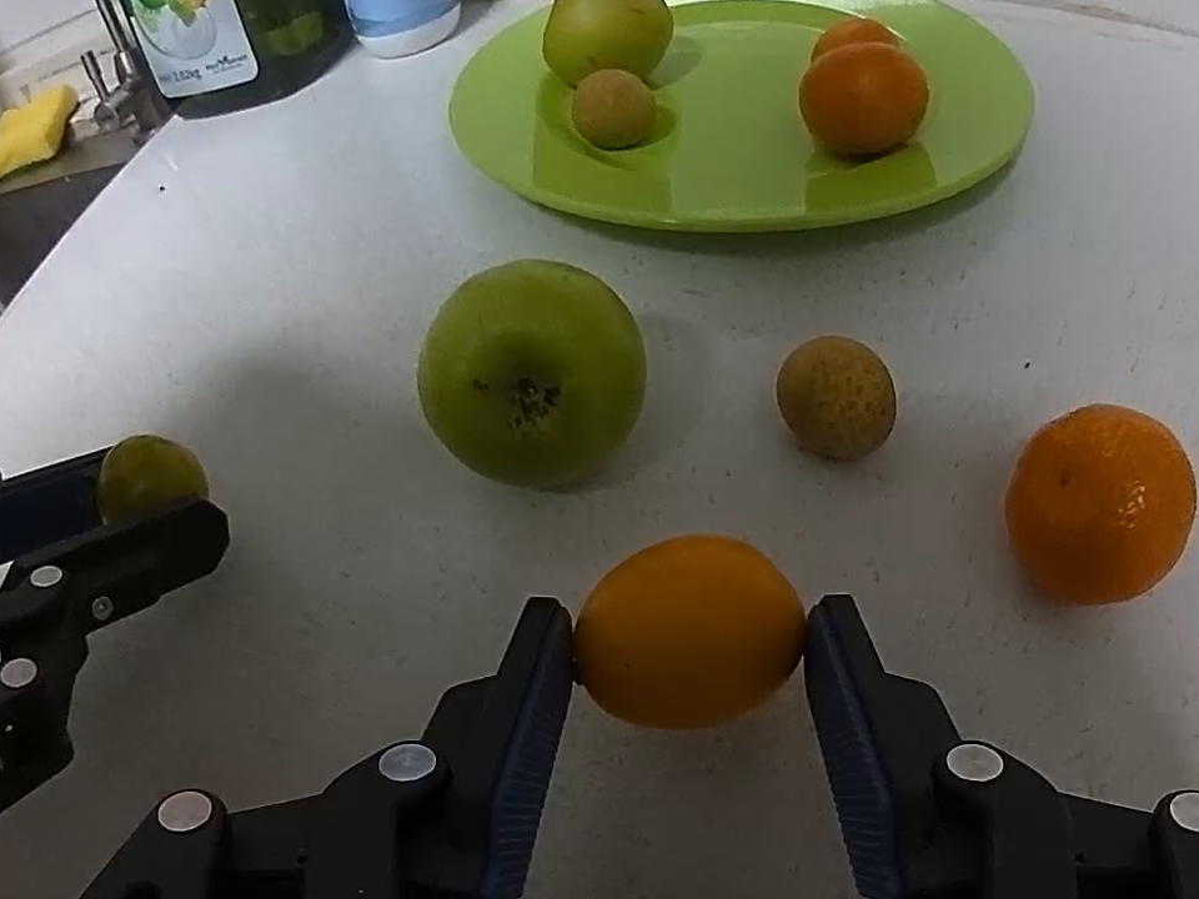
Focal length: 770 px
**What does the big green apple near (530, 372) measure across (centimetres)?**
Probably around 4.8 centimetres.

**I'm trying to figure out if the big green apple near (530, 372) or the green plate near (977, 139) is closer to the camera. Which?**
Should be the big green apple.

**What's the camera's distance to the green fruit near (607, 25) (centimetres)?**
25.9 centimetres or so.

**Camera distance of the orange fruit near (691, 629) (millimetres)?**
About 112 millimetres.

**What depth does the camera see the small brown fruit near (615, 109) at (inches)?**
It's 9.7 inches away.

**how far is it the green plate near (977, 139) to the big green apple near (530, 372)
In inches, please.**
roughly 6.8 inches

